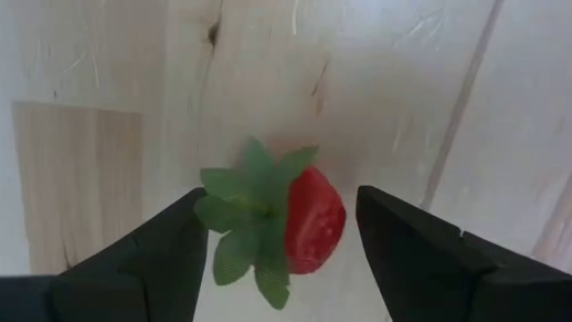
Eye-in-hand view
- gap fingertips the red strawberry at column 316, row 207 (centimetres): 1.6
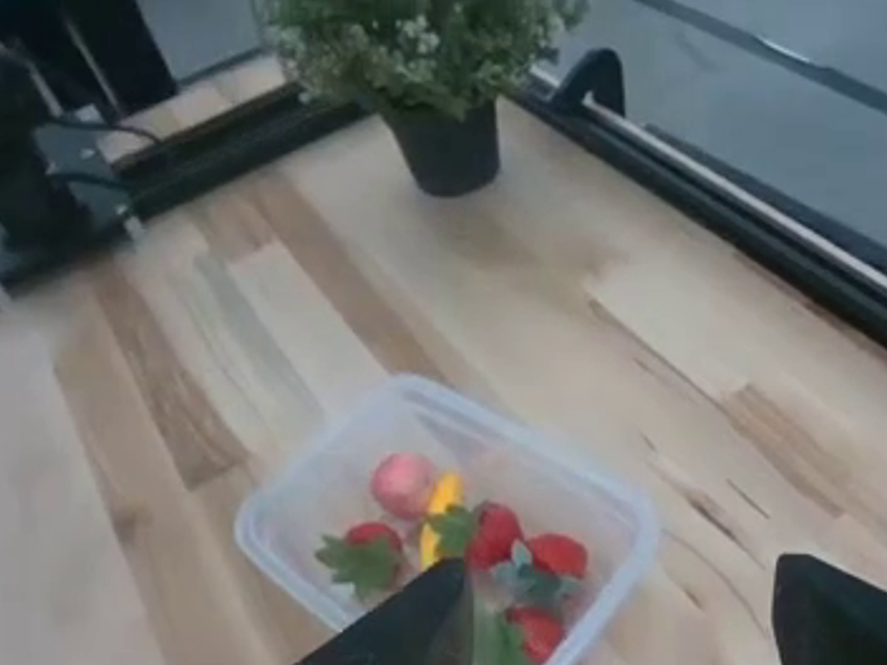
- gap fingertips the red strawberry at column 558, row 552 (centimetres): 26.2
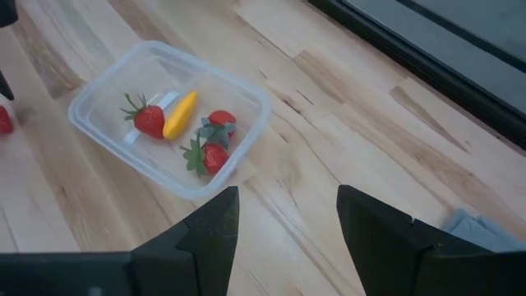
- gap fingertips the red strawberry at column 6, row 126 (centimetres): 35.9
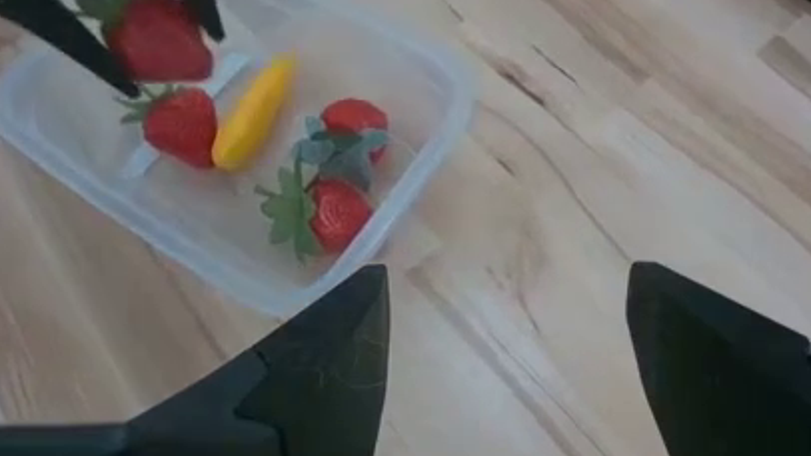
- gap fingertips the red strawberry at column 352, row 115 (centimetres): 17.8
